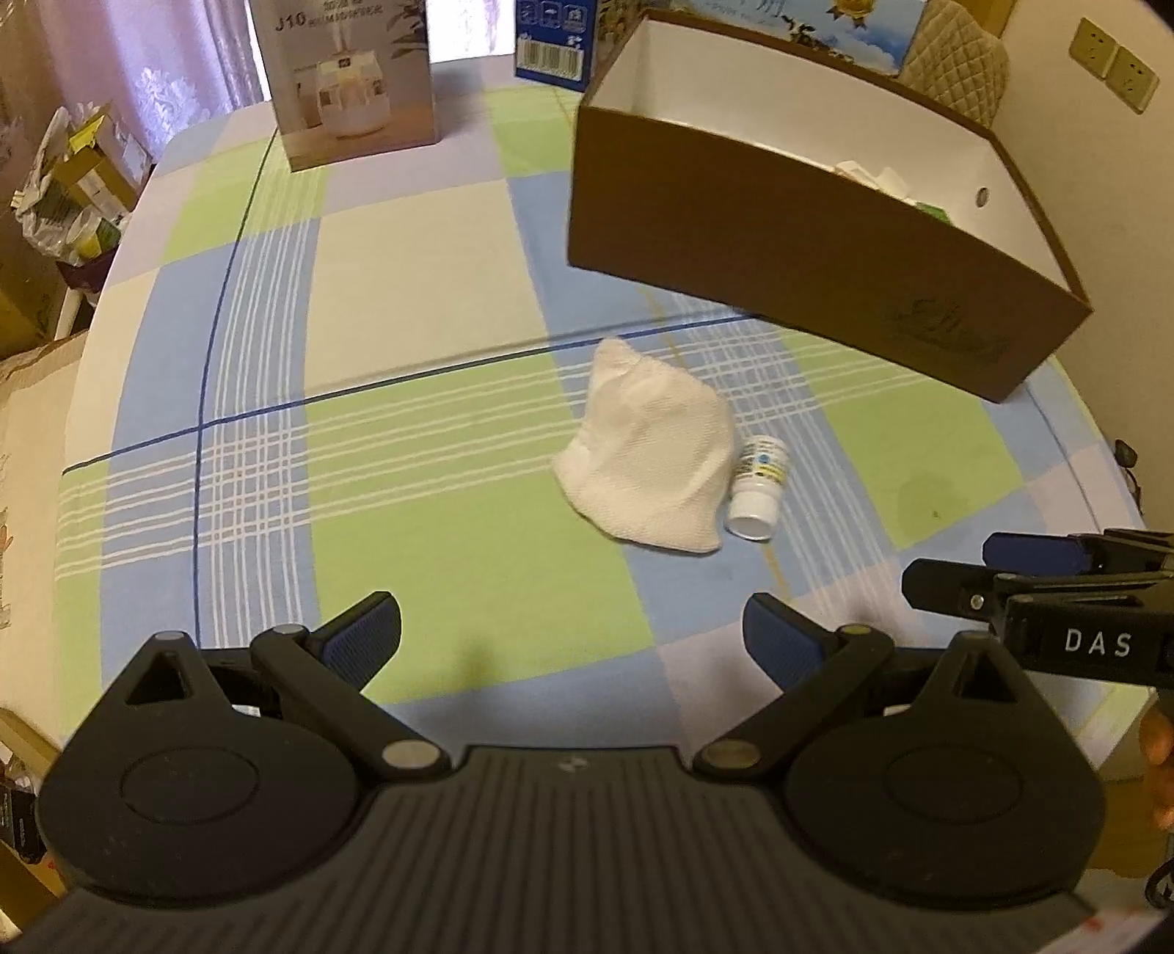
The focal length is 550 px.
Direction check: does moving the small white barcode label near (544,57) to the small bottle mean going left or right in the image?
right
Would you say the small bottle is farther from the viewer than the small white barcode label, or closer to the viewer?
closer
